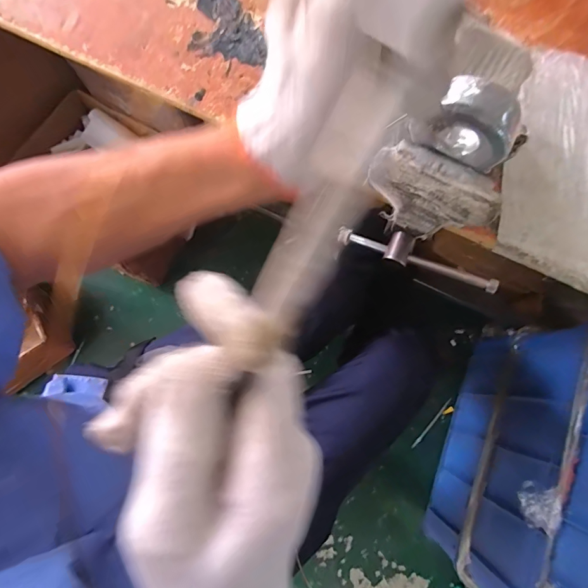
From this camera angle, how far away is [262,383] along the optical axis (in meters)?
0.143

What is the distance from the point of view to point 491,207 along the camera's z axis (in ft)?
1.010

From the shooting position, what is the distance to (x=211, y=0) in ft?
1.575

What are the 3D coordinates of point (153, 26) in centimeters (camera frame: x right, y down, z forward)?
(-17.2, -32.7, 47.3)

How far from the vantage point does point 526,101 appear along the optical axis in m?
0.465

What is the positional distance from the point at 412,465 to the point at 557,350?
0.511 metres

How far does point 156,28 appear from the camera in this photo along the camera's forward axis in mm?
473

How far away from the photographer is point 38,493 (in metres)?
0.275

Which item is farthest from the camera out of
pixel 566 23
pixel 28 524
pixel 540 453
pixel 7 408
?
pixel 540 453

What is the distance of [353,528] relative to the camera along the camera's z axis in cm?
105.4

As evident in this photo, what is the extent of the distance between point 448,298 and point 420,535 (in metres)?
0.644

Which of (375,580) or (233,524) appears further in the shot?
(375,580)

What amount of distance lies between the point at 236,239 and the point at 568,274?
89.3cm

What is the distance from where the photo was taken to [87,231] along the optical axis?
0.256 m

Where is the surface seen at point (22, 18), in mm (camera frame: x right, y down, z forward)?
(-329, -334, 468)

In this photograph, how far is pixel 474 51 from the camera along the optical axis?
0.344m

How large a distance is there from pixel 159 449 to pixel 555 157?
0.522m

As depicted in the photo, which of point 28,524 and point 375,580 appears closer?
point 28,524

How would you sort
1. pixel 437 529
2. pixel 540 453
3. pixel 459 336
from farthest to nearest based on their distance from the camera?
pixel 459 336
pixel 437 529
pixel 540 453

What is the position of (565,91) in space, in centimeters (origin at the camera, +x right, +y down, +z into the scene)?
(33.3, -24.8, 47.3)

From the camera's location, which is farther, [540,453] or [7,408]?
[540,453]

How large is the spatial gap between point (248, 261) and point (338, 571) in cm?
89.0

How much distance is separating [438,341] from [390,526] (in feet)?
1.738
